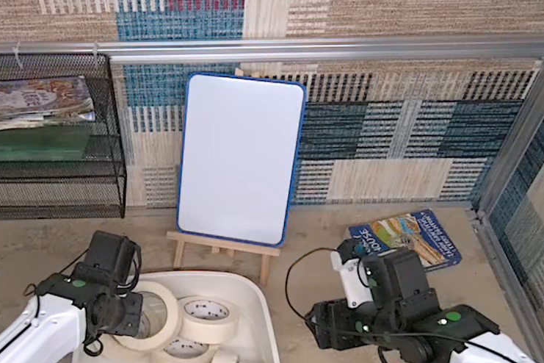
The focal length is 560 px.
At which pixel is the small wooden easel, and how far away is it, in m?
(266, 252), 1.058 m
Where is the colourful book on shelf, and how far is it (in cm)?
(29, 99), 87.8 cm
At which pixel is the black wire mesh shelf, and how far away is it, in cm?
(40, 137), 106.0 cm
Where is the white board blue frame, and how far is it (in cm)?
(240, 148), 101.3 cm
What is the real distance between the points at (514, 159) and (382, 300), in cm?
70.2
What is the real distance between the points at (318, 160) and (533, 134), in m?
0.414
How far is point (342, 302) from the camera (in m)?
0.765
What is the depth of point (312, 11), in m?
0.937
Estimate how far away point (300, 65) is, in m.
1.021
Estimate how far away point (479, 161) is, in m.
1.196
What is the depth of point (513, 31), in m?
0.973
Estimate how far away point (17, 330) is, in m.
0.572
